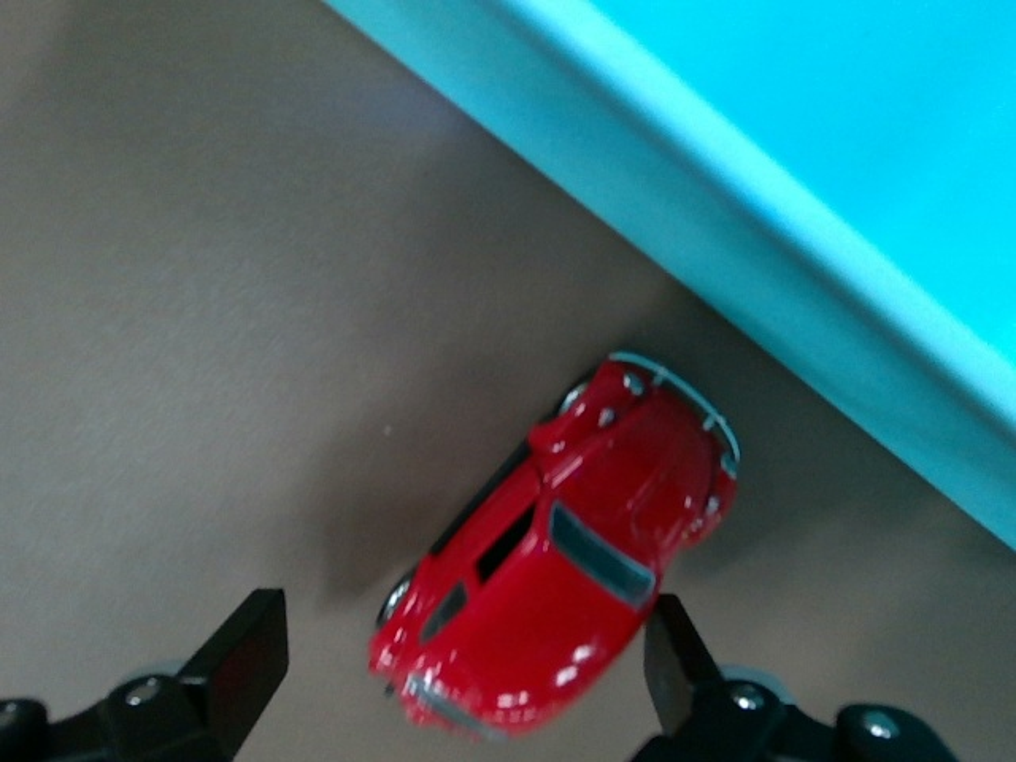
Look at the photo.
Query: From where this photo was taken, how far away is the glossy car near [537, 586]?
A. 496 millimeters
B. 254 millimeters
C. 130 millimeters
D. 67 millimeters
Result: C
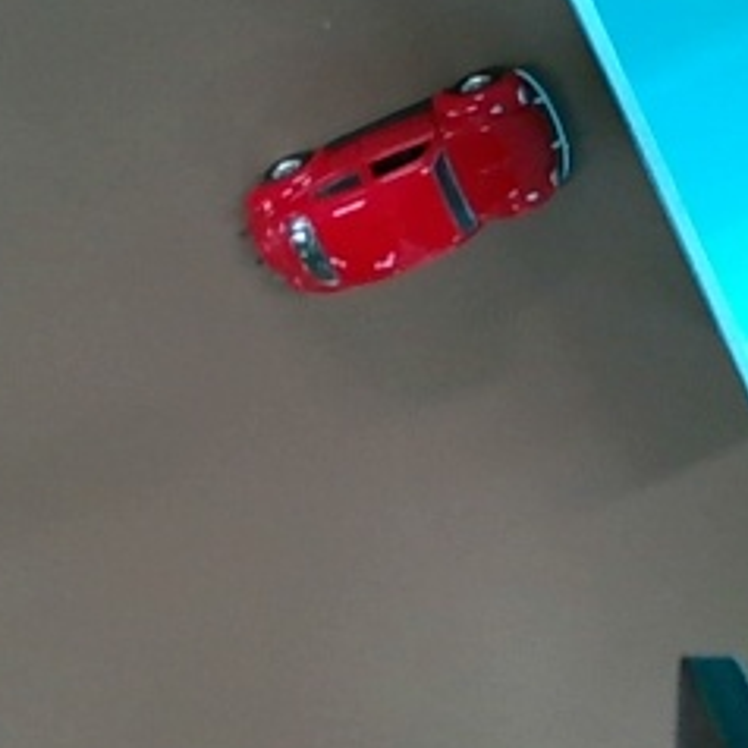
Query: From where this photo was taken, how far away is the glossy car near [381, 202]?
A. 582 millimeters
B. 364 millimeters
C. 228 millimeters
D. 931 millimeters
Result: B
